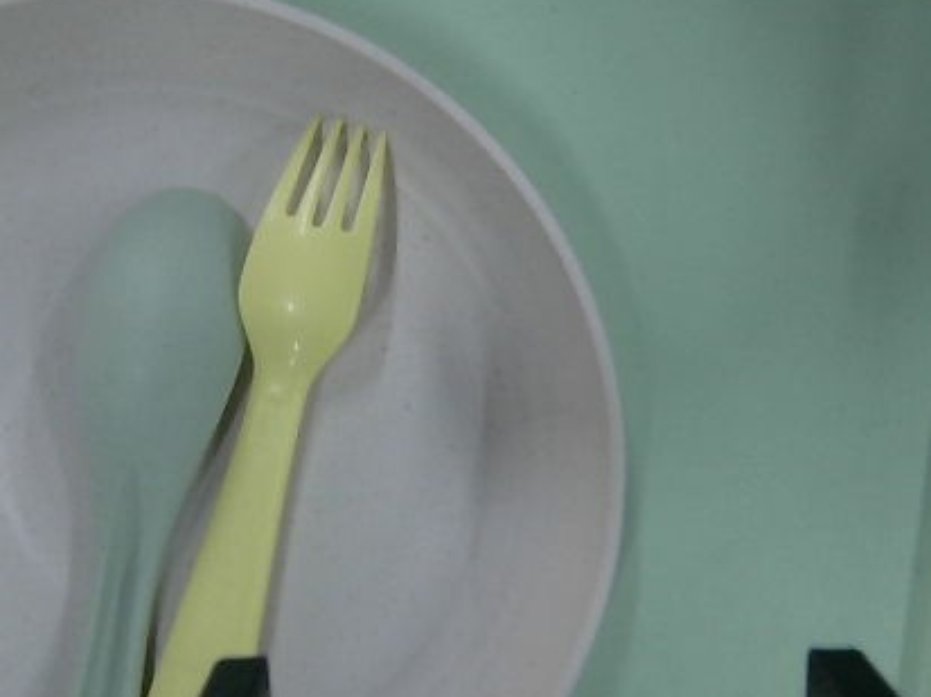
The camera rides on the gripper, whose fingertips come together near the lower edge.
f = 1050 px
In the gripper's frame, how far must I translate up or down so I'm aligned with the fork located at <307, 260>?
62 mm up
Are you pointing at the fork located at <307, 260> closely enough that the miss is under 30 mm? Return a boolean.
false
